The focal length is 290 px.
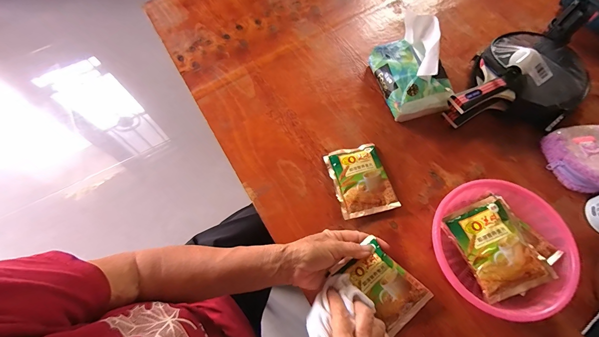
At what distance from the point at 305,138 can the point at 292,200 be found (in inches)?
4.37

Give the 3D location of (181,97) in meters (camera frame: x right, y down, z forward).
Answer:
(-0.487, -0.293, 1.202)

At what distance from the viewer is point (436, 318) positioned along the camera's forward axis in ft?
1.270

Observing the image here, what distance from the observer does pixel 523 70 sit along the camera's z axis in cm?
45.4

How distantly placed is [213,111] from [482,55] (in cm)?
48.2

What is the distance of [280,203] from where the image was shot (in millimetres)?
455

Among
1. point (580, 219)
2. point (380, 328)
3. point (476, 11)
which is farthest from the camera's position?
point (476, 11)

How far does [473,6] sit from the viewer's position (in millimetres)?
606

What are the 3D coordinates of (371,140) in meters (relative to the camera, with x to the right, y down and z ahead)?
(0.121, -0.047, 0.489)

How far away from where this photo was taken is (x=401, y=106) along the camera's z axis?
470mm

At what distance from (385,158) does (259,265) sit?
0.846 feet

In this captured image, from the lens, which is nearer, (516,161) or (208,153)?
(516,161)

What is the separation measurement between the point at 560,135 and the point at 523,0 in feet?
1.128

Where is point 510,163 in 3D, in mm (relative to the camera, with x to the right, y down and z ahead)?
(337, -8, 465)

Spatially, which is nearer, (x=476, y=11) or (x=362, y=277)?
(x=362, y=277)

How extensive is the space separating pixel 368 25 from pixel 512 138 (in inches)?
13.71

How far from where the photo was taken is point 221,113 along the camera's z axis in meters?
0.522

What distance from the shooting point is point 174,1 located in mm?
649

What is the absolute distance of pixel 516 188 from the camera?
407 millimetres

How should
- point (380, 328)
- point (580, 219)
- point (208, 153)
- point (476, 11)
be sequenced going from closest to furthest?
point (380, 328) → point (580, 219) → point (476, 11) → point (208, 153)

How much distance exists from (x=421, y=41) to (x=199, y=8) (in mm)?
471

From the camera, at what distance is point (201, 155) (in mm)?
1096
